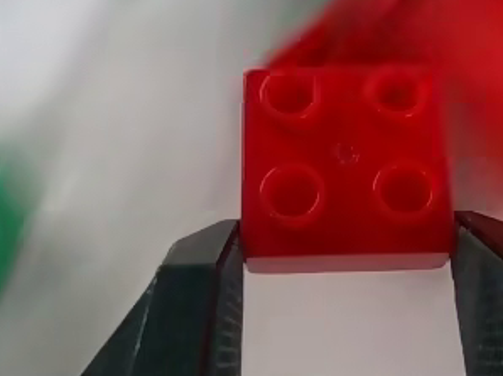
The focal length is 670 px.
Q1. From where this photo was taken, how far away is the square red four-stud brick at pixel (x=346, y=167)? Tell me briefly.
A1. Depth: 9.7 centimetres.

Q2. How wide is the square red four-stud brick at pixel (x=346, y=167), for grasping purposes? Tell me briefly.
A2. roughly 3.0 centimetres

